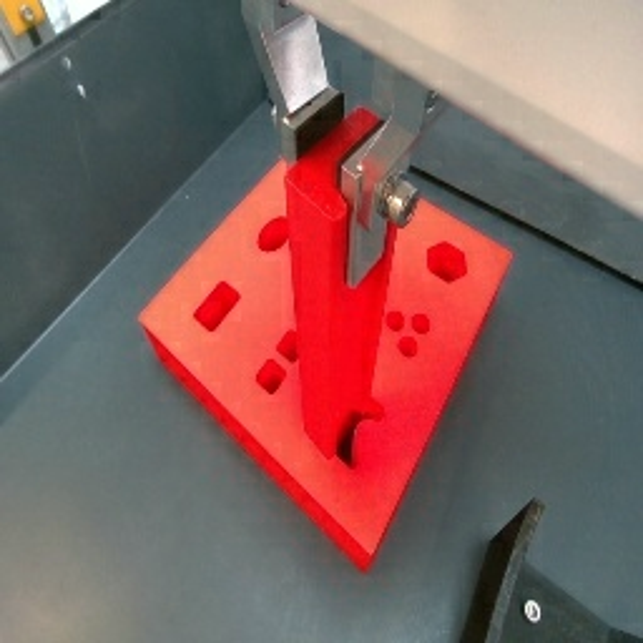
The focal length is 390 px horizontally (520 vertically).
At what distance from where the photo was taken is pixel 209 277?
333mm

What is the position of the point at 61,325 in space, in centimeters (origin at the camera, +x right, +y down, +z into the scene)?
(-24.8, 0.3, 38.1)

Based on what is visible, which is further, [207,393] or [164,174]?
[164,174]

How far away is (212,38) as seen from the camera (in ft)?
1.462

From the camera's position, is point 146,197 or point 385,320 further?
point 146,197

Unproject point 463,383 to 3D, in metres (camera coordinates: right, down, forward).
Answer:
(0.128, 0.040, 0.337)

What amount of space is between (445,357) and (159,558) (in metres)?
0.237

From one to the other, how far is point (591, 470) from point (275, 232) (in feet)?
0.987

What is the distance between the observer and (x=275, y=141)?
49.7cm

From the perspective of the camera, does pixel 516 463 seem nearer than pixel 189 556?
No

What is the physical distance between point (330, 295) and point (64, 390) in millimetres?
312

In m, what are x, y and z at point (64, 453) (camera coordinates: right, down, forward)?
(-0.207, 0.082, 0.321)

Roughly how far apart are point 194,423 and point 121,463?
2.40 inches

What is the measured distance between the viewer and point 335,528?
0.847 feet

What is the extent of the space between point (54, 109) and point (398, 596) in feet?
1.348

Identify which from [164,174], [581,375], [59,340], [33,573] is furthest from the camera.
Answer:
[164,174]

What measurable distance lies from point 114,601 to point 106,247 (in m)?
0.260

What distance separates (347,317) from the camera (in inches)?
6.48

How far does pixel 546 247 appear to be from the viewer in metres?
0.402

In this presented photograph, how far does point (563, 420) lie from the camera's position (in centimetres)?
31.8

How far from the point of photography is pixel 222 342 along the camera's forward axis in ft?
0.998

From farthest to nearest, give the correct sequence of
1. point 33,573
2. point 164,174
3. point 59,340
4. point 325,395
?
point 164,174 > point 59,340 > point 33,573 > point 325,395

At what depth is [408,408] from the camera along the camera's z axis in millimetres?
274
